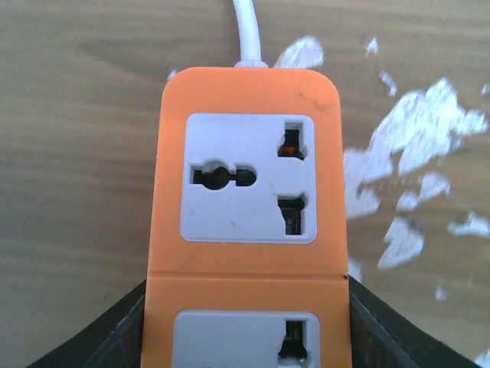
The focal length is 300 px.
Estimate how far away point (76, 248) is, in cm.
10.3
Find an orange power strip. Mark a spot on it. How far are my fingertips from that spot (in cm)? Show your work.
Where the fingertips would meet: at (246, 295), depth ≈ 9.5 cm
Orange power strip: at (193, 275), depth ≈ 7.2 cm
Forward = object depth - fingertip depth = 7.2 - 9.5 = -2.3 cm
Right of the fingertips ≈ -1.3 cm
Down from the fingertips ≈ -1.3 cm
Distance = √(forward² + right² + down²) = √((-2.3)² + (-1.3)² + (-1.3)²) = 2.9 cm
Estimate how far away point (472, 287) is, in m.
0.103
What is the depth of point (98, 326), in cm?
6.2
